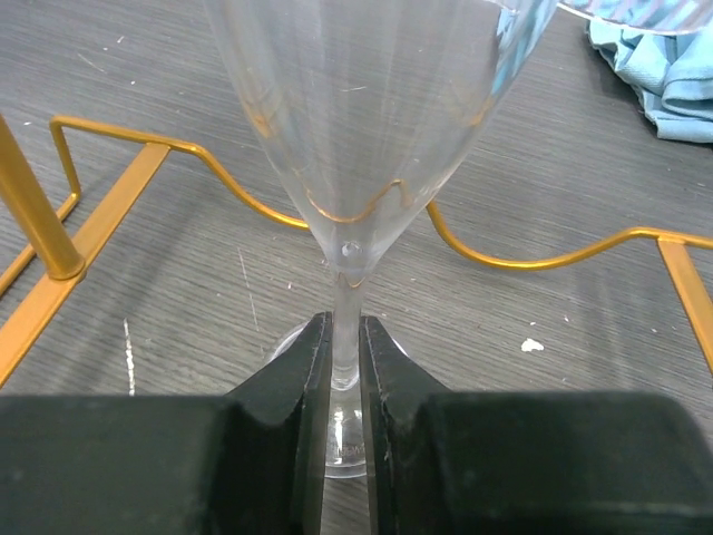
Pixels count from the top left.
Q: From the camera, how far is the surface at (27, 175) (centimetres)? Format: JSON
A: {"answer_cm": 11.6}
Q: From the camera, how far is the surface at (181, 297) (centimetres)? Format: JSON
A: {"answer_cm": 20.1}
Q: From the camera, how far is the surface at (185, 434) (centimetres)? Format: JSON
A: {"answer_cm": 3.3}
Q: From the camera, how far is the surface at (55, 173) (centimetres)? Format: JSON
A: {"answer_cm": 24.3}
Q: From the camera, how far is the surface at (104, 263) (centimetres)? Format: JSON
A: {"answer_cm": 20.8}
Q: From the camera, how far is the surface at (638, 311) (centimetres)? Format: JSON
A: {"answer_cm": 22.1}
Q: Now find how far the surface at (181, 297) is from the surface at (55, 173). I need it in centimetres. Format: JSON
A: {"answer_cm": 11.8}
